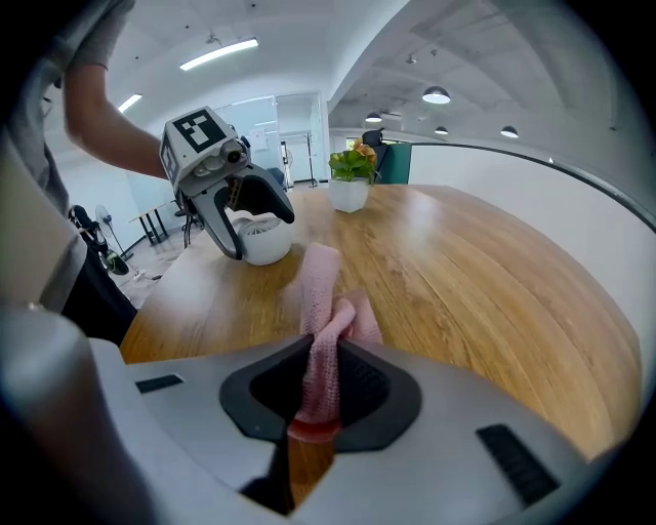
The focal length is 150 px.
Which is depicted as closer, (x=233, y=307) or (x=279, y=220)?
(x=233, y=307)

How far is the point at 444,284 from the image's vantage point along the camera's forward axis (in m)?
0.15

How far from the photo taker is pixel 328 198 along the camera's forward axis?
0.44m

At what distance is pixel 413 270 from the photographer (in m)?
0.17

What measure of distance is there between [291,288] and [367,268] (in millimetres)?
91

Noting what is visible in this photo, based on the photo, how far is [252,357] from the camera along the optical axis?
6.7 centimetres

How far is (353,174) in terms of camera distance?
27.5 centimetres

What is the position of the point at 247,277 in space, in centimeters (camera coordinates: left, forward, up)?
(10.2, 17.9, -2.3)

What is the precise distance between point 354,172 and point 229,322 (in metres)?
0.31

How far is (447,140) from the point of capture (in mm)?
4358

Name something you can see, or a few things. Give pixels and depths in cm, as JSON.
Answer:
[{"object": "cloth", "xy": [323, 303], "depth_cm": 11.7}, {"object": "fan", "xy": [261, 241], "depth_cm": 17.5}, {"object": "plant", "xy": [352, 174], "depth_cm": 27.6}]

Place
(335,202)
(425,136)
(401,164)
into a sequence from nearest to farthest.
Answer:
(335,202), (401,164), (425,136)

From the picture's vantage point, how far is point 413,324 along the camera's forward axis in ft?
0.39

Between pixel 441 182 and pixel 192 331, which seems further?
pixel 441 182

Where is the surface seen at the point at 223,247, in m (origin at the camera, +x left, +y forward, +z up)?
(0.120, 0.156, 0.013)

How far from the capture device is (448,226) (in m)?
0.27

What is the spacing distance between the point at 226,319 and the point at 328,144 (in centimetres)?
393.1

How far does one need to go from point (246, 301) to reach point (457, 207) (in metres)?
0.56
